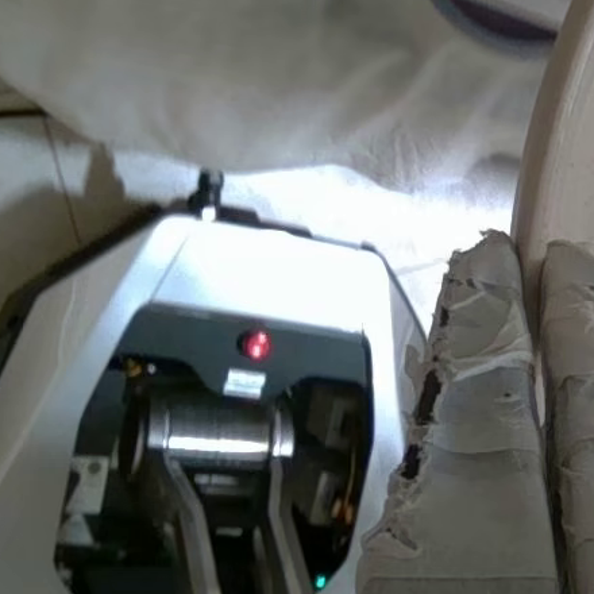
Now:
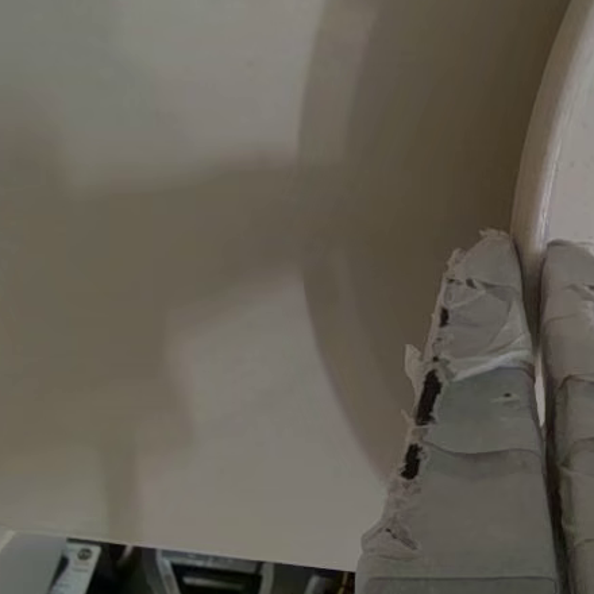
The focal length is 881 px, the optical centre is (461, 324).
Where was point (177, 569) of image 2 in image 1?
[187, 470]
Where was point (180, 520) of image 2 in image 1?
out of view
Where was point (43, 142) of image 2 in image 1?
out of view
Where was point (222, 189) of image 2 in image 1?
out of view
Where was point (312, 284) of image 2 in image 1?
out of view
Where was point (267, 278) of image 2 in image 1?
out of view
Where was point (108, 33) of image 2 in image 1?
out of view
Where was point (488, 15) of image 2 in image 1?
out of view
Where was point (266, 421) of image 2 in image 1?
out of view
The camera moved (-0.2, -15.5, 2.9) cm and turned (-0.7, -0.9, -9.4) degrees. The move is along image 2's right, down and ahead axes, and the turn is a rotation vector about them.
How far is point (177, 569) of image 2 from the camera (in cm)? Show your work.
Same point in image 1: (187, 470)
Lens distortion: small
Without the rotation = (187, 470) rotated by (0.7, 0.9, 9.4) degrees = (183, 413)
Parallax in y = 413 - 569 = -156 px
Pixels from centre = 413 - 324 = 89 px
Depth = (focal length * move down - pixels from centre * move ahead) / parallax = (881 * (-15.5) - 89 * 2.9) / (-156) = (-13655.5 - 258.1) / (-156) = -13913.6 / (-156) = 89.2 cm
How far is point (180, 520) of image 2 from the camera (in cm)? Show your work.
Same point in image 1: out of view, so can't triangulate
Depth by eye ~ 14.7 cm
